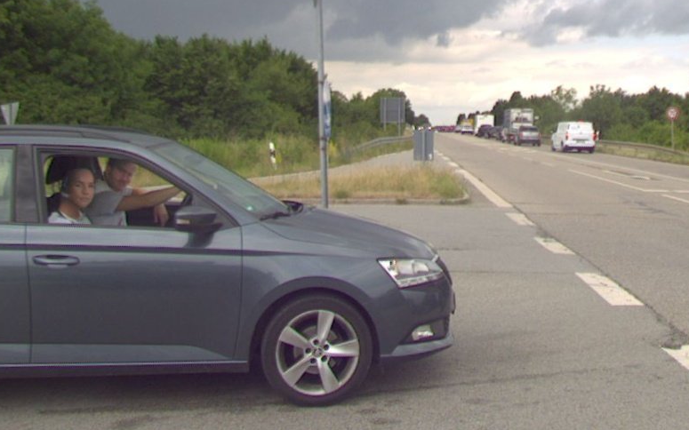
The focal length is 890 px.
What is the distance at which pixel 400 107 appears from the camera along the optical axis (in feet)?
245

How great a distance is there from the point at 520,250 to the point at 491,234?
63.5 inches

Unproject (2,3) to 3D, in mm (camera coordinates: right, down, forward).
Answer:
(-13741, -8387, 36812)

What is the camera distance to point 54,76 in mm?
37323

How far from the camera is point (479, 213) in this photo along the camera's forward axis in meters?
15.2

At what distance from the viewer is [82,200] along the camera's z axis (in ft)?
16.8

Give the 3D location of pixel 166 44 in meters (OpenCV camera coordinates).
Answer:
(-8.94, -8.46, 45.57)

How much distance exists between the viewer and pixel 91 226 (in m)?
4.81

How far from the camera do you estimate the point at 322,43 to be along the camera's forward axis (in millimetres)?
8750

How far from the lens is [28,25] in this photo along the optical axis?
3697 cm

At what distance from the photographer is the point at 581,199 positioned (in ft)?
60.6

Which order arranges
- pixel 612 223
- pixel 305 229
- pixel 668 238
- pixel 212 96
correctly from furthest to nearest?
1. pixel 212 96
2. pixel 612 223
3. pixel 668 238
4. pixel 305 229

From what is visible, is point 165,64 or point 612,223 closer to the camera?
point 612,223

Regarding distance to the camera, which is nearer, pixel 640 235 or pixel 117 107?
pixel 640 235

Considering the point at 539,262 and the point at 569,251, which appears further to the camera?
the point at 569,251

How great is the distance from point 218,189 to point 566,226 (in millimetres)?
9284

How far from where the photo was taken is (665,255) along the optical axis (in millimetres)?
10319

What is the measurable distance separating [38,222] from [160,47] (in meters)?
42.4

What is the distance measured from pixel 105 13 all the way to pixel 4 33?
4.89 m

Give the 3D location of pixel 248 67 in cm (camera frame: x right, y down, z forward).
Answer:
(-615, -946, 5825)

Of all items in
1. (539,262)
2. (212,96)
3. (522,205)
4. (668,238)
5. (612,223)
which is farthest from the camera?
(212,96)

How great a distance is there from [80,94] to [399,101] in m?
40.4

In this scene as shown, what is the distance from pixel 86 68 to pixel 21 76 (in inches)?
97.6
